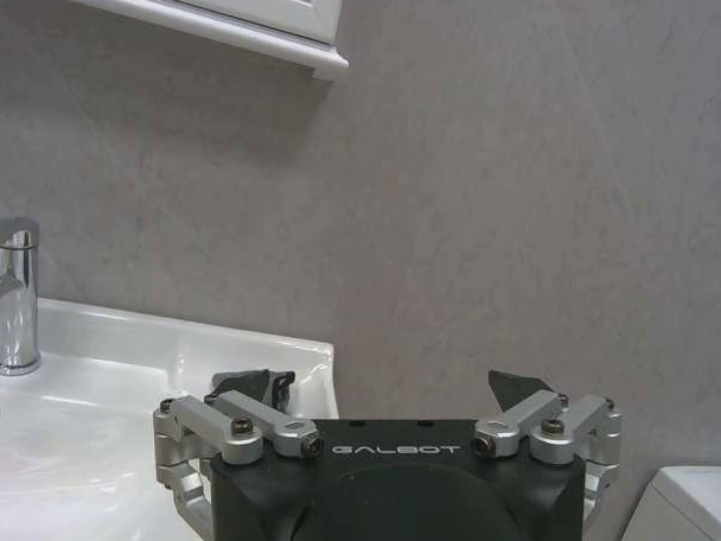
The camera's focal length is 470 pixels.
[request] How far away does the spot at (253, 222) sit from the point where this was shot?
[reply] 0.636 m
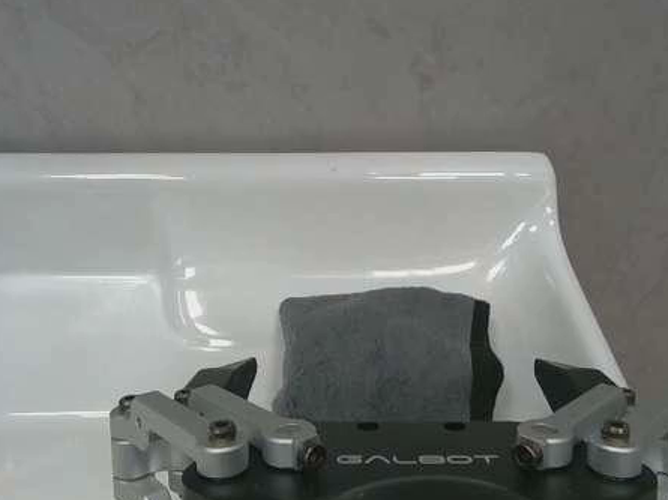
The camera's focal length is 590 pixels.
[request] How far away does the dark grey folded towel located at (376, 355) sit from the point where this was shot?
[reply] 0.248 m
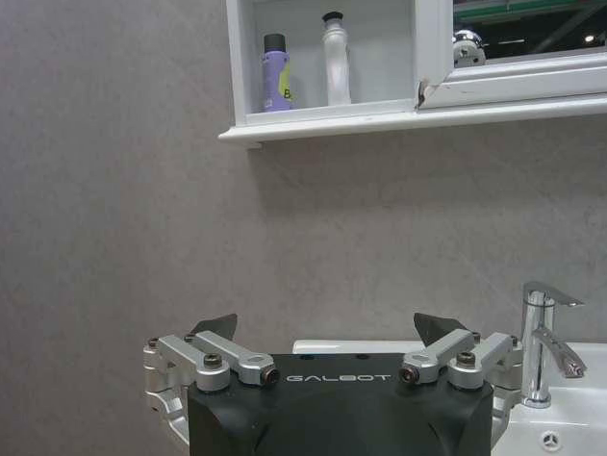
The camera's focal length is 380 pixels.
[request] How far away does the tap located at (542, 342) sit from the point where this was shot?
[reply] 0.533 m
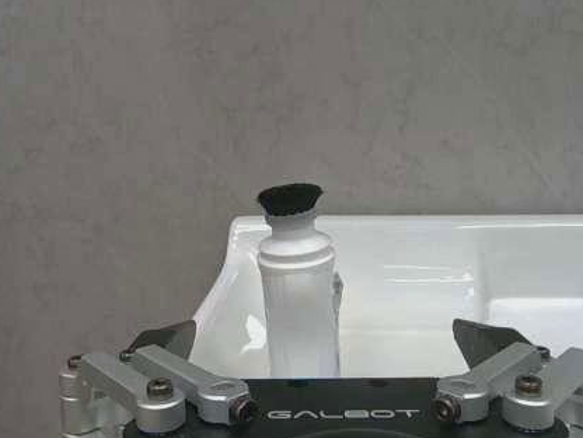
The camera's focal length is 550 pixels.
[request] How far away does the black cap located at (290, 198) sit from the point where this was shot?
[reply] 0.261 m
